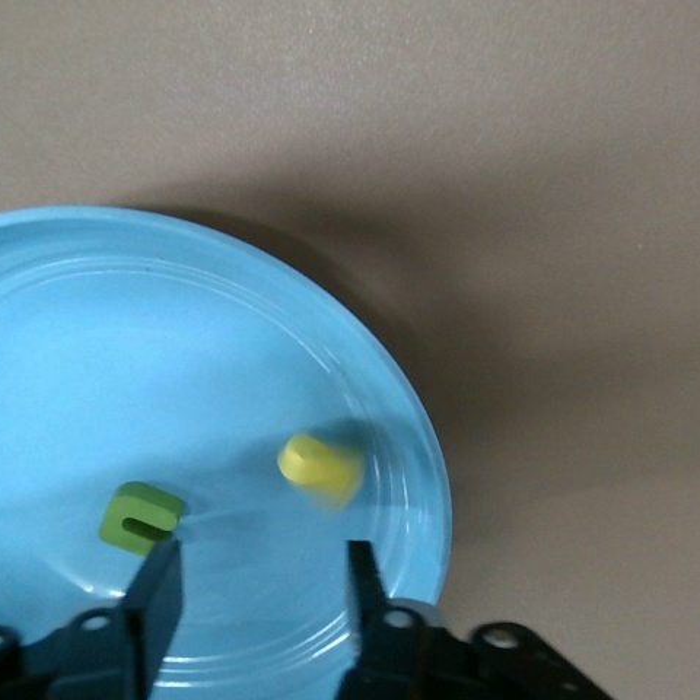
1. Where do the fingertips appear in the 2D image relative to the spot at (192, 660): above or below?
above
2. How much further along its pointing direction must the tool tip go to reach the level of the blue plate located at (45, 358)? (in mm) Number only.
15
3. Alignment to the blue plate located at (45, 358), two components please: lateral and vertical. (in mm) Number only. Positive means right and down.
[-67, -61]
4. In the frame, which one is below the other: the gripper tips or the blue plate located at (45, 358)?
the gripper tips
